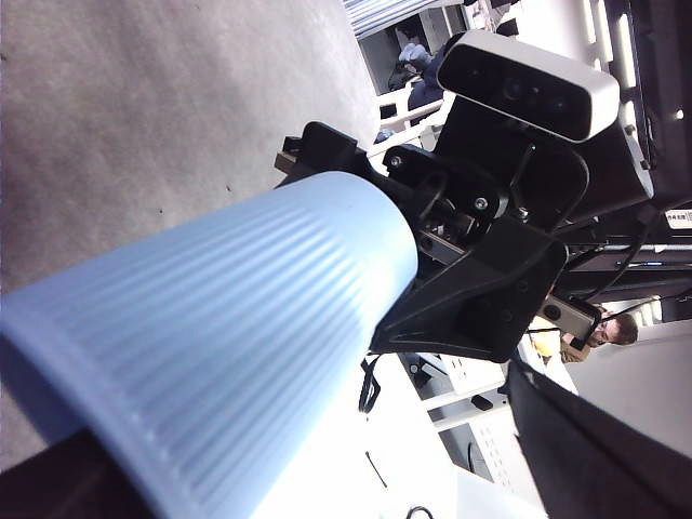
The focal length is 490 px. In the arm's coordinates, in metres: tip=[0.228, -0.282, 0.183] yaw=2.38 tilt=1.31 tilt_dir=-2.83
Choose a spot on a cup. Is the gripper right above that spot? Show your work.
Cup: pixel (217, 336)
Going straight down, the gripper lands at: (354, 378)
Error right in the image ≈ -0.046 m
Error up in the image ≈ -0.010 m (measured parallel to the ground, though from here the point appears above the landing spot)
Image right, in the arm's axes = (cos(yaw), sin(yaw)) = (cos(2.38), sin(2.38)) = (-0.724, 0.690)
Image up, in the arm's axes = (-sin(yaw), cos(yaw)) = (-0.690, -0.724)
Move = error right × image right + error up × image up = -0.046 × (-0.724, 0.690) + (-0.010) × (-0.690, -0.724) = (0.040, -0.024) m
Target = tip + move = (0.228, -0.282) + (0.040, -0.024) = (0.268, -0.306) m
Distance to move = √(0.040² + (-0.024)²) = 0.047 m
Lined up (within 0.02 m)? 0.047 ≥ 0.02, so no
